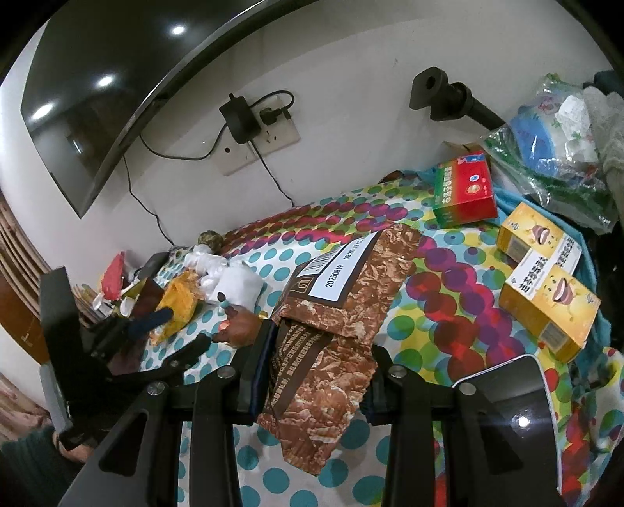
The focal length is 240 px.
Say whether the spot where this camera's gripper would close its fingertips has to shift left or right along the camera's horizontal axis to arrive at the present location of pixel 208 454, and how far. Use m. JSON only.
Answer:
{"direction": "left", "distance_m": 0.026}

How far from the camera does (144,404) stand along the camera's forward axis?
5.2cm

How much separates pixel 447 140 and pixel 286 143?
26.0 centimetres

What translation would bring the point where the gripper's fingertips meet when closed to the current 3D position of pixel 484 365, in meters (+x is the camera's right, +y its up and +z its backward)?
(0.126, -0.037, -0.001)

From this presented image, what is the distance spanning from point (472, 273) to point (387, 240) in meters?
0.14

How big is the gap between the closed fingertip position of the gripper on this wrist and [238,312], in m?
0.14

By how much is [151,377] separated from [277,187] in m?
0.37

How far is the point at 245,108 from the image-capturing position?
29.9 cm

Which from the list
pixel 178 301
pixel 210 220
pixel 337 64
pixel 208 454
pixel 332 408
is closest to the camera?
pixel 208 454

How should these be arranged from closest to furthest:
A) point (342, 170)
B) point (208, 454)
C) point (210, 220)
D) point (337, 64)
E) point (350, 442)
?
point (208, 454) < point (350, 442) < point (337, 64) < point (342, 170) < point (210, 220)

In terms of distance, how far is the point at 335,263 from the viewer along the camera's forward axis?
10.7 centimetres

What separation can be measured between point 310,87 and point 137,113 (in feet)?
0.89

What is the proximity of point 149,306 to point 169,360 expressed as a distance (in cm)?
33.8

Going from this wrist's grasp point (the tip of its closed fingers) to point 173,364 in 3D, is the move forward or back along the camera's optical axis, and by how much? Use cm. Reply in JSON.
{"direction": "forward", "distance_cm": 2.8}

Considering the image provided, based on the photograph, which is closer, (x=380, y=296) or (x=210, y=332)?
(x=380, y=296)

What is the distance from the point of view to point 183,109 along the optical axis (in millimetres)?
326

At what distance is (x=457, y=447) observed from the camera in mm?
44

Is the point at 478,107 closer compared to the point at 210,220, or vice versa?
the point at 478,107

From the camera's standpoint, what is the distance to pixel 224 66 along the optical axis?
0.27 metres

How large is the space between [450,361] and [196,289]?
0.36 metres

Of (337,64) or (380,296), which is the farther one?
(337,64)

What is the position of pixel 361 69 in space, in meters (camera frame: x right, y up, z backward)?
(0.071, 0.274, -0.250)

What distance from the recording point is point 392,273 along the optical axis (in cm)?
9.5

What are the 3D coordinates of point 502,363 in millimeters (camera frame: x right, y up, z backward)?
(131, -68, -115)

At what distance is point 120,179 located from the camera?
0.47 meters

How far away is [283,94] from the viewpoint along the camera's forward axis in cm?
29.7

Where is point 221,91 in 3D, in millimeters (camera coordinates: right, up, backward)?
(-148, 286, -300)
